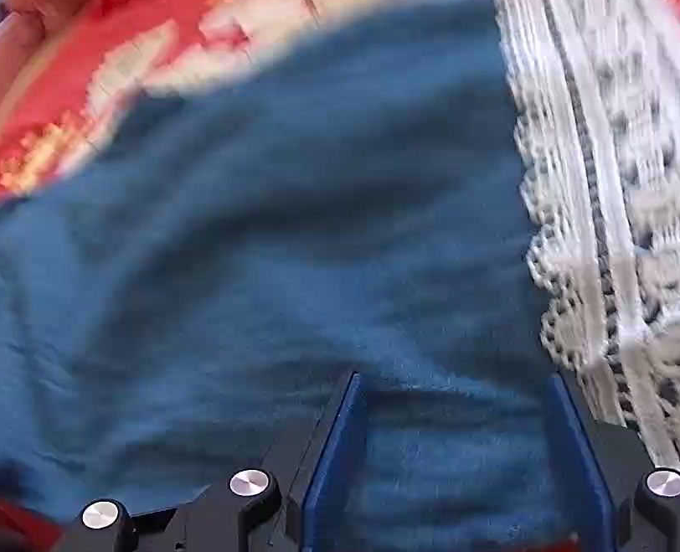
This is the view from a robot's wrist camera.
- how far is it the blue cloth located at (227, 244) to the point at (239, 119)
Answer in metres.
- 0.058 meters
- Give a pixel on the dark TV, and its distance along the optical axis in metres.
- not visible
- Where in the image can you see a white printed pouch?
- no white printed pouch visible
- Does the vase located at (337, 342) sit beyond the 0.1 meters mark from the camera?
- no vase visible
